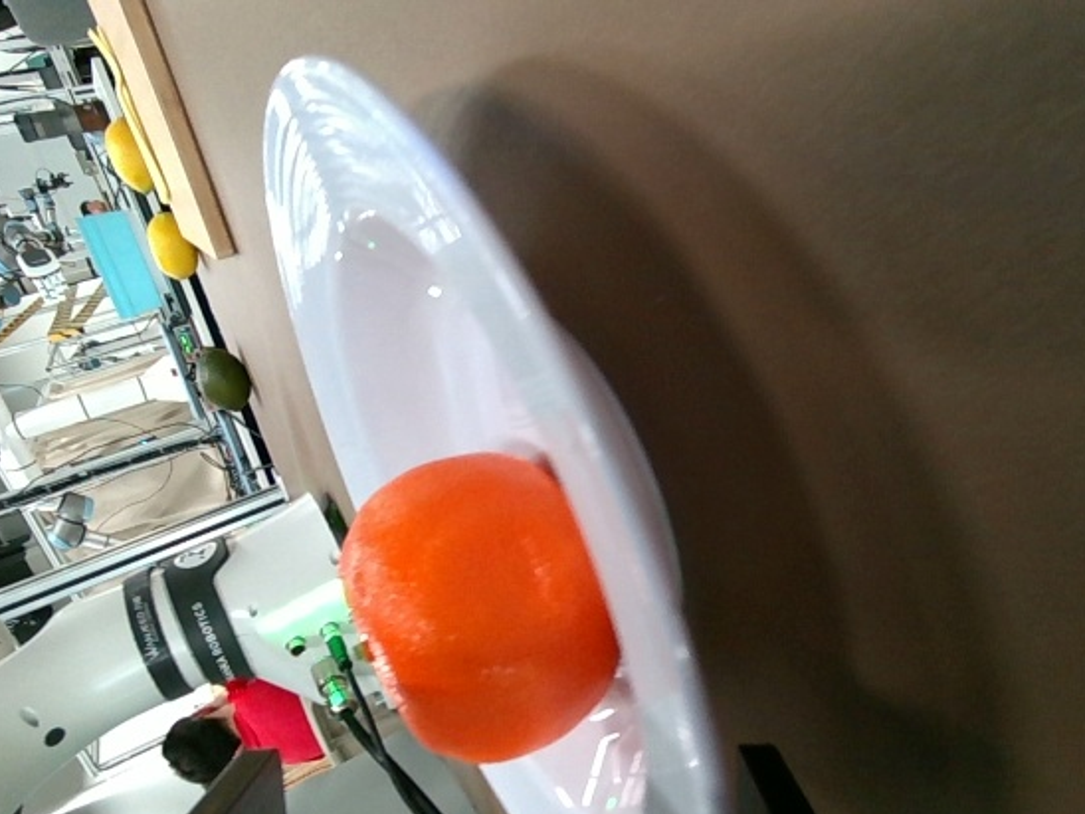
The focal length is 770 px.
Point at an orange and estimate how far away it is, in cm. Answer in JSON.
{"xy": [472, 589], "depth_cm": 16.1}
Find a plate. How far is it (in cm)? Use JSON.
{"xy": [436, 357], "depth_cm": 21.7}
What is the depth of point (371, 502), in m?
0.184
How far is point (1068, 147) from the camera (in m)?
0.068
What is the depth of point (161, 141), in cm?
65.6
